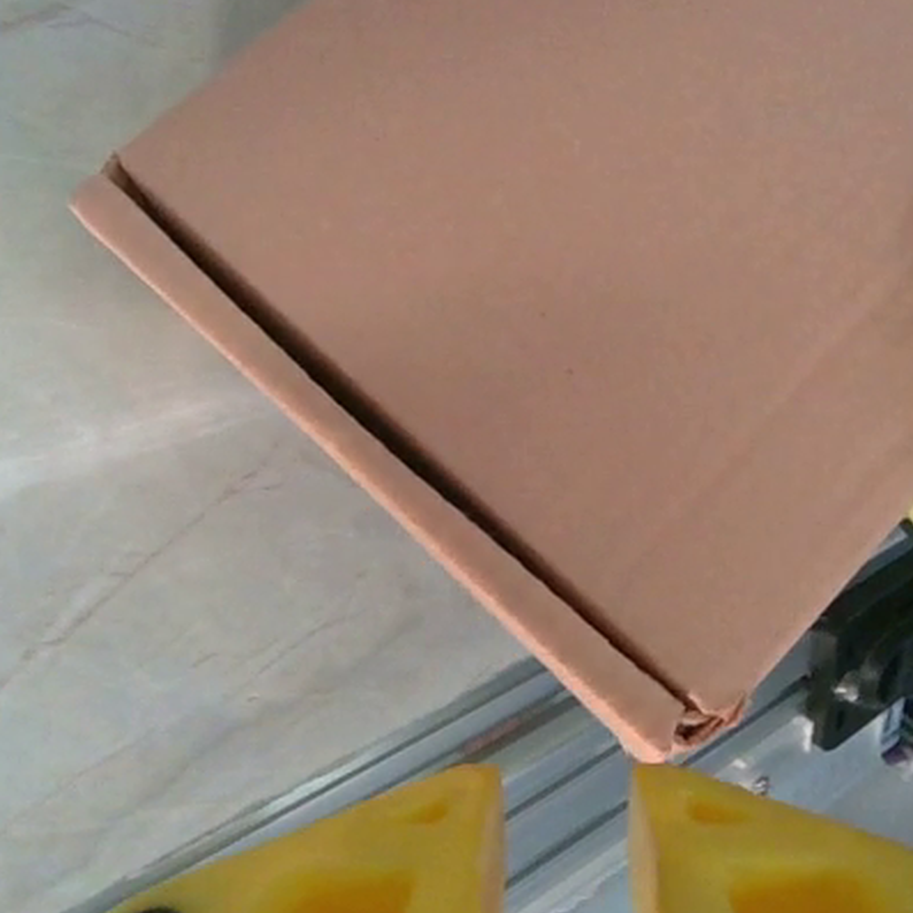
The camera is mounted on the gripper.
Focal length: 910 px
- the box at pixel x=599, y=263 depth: 10.6 cm
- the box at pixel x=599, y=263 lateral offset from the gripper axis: Right: 0.4 cm
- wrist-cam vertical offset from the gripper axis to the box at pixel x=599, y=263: Up: 4.8 cm
